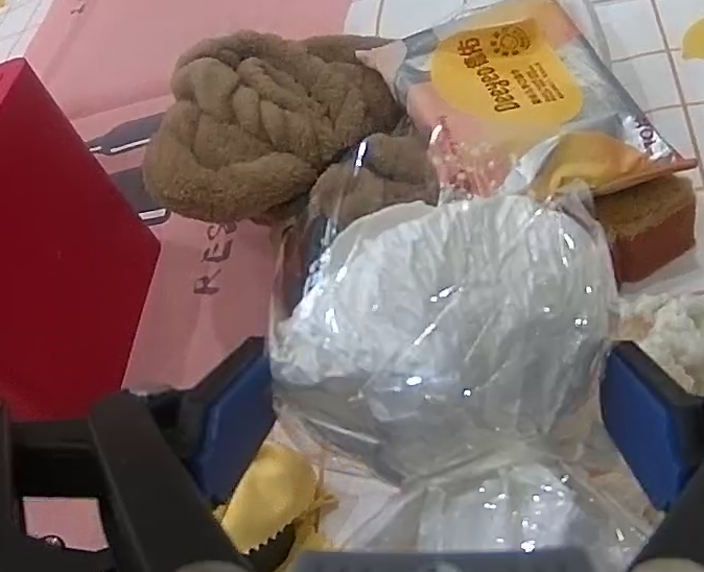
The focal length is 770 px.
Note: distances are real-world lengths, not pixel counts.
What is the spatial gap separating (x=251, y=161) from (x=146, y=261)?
117 millimetres

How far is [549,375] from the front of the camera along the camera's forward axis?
0.396 feet

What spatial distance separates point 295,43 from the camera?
31.8 centimetres

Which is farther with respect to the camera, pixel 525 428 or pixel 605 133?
pixel 605 133

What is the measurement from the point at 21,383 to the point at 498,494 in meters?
0.221

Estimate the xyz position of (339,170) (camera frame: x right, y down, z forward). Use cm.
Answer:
(-0.4, -4.0, 27.3)

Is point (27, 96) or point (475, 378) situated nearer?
point (475, 378)

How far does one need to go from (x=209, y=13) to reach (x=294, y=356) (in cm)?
42.2

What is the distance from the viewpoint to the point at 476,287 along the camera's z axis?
0.125 meters

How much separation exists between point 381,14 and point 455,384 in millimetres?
344

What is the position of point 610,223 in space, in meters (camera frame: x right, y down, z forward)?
(0.084, -0.019, 0.246)

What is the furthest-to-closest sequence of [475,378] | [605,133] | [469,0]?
[469,0] > [605,133] > [475,378]

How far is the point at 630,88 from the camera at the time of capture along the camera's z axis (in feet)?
1.057

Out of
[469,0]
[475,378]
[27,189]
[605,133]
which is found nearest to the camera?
[475,378]

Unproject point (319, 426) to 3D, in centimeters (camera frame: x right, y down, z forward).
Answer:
(-0.6, 2.3, 12.7)

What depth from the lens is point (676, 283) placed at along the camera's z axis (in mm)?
261

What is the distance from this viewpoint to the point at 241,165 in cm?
27.0

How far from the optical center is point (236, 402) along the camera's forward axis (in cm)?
11.2

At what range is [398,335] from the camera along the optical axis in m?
0.124

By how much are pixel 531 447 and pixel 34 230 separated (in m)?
0.233

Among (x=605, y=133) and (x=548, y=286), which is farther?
(x=605, y=133)

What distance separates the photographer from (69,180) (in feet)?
1.026

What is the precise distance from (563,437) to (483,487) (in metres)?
0.015
